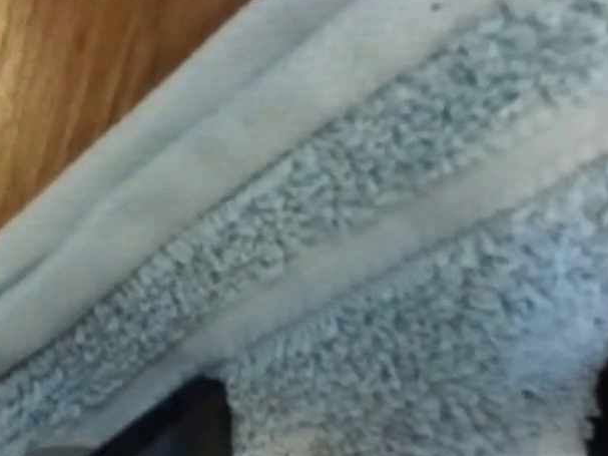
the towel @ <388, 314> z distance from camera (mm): 134
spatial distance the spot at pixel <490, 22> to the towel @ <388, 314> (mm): 52
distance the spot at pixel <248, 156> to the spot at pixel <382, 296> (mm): 35
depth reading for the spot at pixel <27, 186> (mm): 128
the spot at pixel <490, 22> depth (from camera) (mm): 120
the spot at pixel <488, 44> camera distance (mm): 121
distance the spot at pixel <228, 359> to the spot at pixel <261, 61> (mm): 56
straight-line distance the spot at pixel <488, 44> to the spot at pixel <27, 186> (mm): 81
